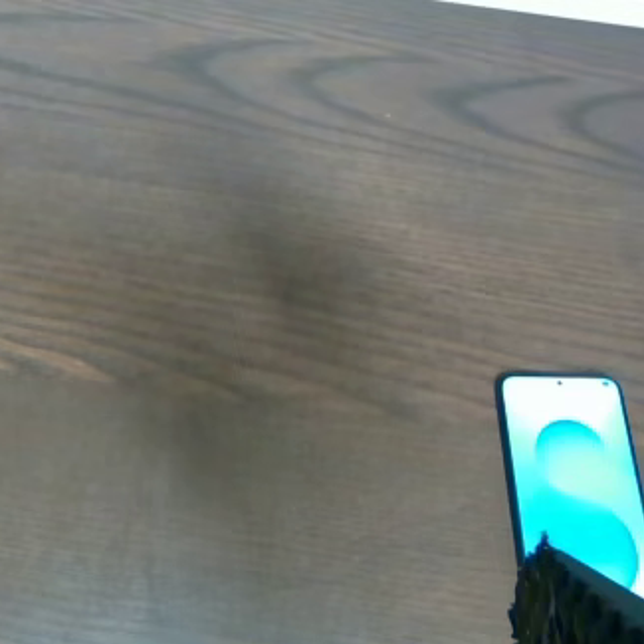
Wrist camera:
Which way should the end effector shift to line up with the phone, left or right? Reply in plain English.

Right, no doubt.

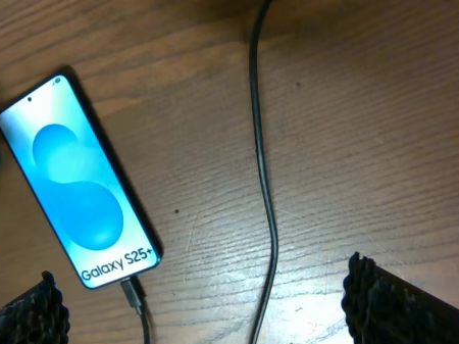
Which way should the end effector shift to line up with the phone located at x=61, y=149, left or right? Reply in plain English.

Left, no doubt.

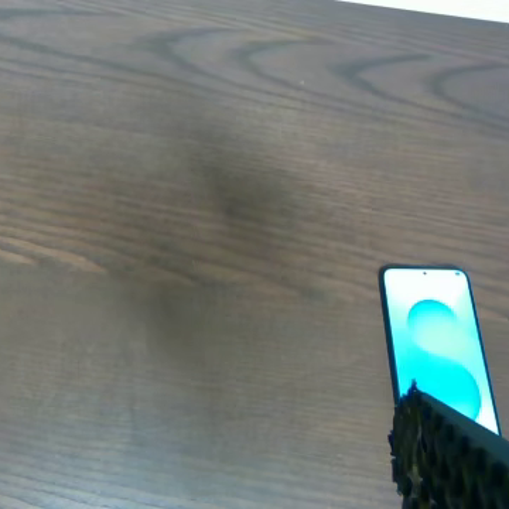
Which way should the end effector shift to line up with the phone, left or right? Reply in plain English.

Right, no doubt.

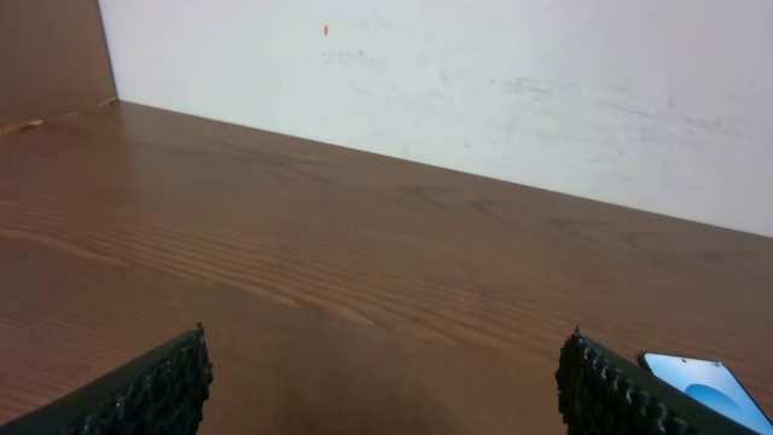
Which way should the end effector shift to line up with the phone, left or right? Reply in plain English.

Right, no doubt.

